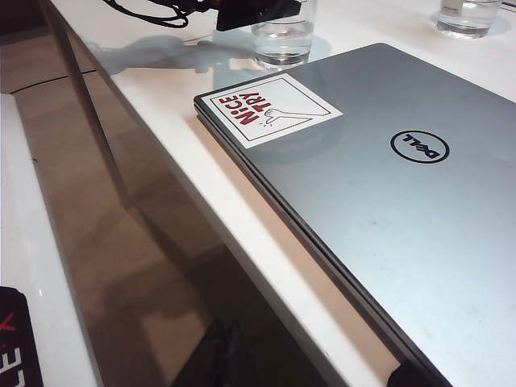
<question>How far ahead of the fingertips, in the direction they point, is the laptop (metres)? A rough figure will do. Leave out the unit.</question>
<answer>0.17</answer>
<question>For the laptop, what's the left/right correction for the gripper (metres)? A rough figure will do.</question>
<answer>0.09 right</answer>
